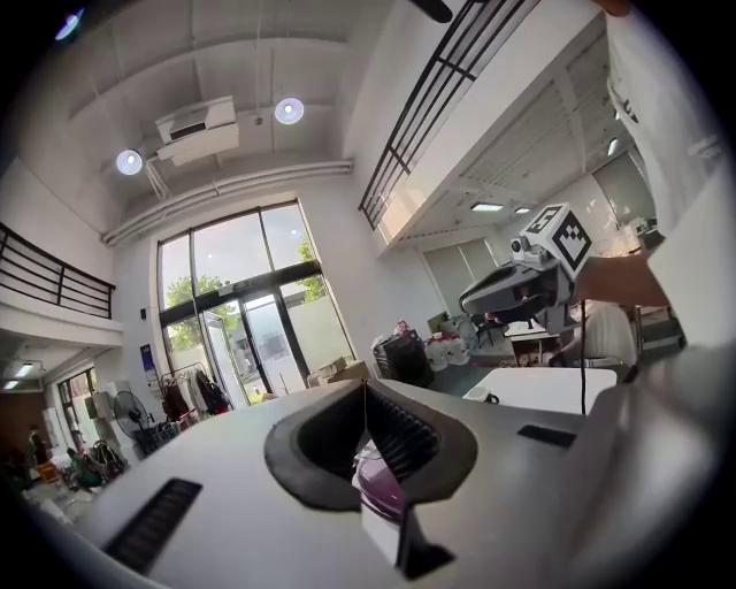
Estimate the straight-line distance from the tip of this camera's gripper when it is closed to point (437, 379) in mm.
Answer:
2927

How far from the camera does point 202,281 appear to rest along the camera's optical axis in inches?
109.95

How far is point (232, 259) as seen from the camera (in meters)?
3.090

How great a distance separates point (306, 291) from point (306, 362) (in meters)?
1.389

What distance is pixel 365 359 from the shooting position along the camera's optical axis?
3.180m

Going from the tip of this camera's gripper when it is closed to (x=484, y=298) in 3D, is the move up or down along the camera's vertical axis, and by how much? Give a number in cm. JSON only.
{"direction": "up", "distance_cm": 5.0}

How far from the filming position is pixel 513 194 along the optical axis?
3.122m

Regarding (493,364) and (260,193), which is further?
(260,193)

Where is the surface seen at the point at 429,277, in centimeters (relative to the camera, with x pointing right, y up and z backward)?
(161.6, 42.9, -407.2)

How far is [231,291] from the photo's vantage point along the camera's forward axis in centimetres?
286.9

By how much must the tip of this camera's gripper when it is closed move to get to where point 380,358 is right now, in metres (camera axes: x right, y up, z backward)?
(0.250, -0.924, -2.477)

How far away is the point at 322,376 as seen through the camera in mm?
2008

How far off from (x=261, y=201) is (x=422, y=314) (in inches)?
177.41

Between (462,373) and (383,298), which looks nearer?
(462,373)

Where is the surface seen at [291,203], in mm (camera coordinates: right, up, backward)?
(-1748, 2253, -3760)

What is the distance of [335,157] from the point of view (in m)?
3.795

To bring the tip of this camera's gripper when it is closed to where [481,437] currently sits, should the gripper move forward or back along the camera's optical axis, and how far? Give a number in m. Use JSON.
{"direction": "back", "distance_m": 0.063}

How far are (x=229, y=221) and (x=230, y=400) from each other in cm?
381.2

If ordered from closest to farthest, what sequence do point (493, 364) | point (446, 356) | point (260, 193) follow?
point (493, 364) < point (446, 356) < point (260, 193)

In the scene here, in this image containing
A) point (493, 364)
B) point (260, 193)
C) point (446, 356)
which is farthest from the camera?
point (260, 193)

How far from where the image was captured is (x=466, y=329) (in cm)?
334.7

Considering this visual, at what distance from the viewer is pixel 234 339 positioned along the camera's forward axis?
3009 millimetres

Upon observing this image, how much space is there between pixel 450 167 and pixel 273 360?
3.983 meters

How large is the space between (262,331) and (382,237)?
293.4 centimetres

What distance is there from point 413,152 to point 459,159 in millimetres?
948

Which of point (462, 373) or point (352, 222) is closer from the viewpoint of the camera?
point (462, 373)

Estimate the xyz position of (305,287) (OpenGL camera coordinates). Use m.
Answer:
(-1.172, 0.168, -3.401)
